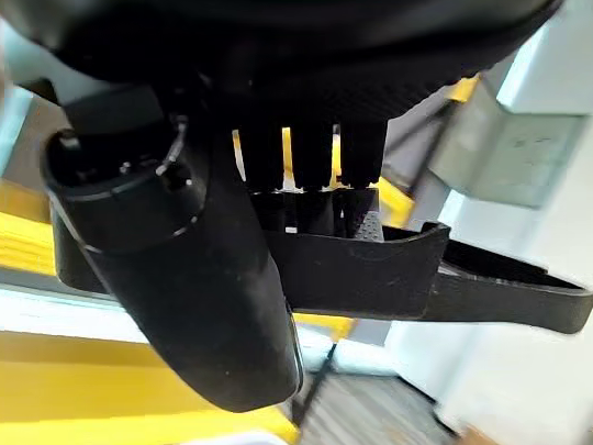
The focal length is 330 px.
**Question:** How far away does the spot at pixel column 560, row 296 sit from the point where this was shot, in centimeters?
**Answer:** 12.6

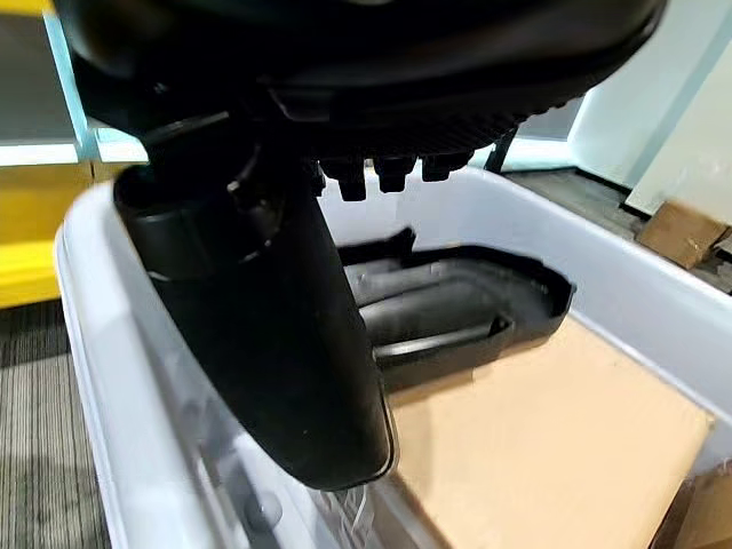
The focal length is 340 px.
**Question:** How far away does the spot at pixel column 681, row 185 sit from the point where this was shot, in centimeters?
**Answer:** 143.5

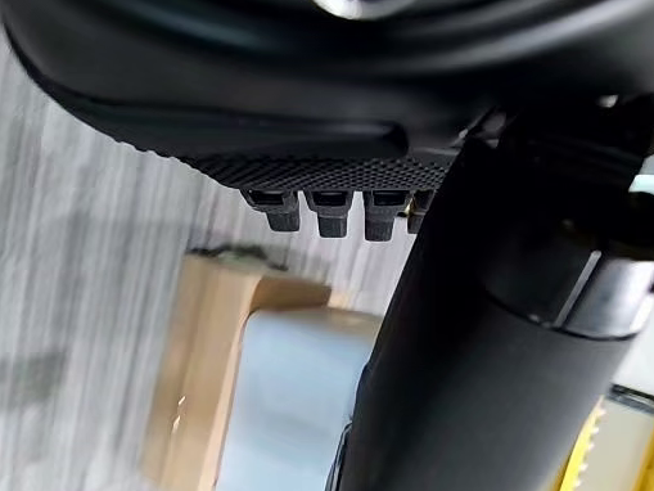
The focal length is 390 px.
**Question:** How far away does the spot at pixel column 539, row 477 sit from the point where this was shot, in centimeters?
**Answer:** 5.6

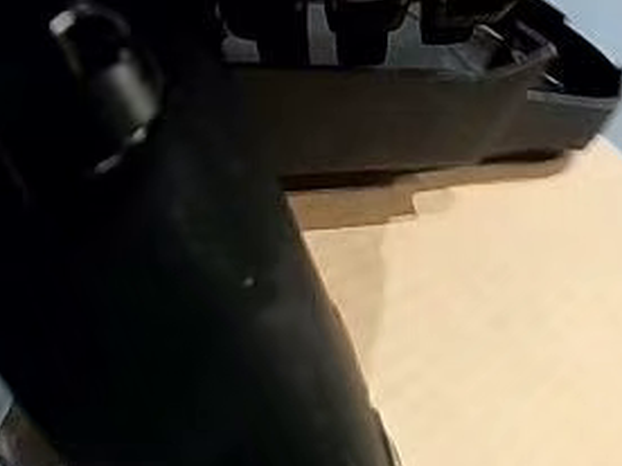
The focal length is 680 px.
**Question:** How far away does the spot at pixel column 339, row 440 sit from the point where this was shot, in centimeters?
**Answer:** 7.7

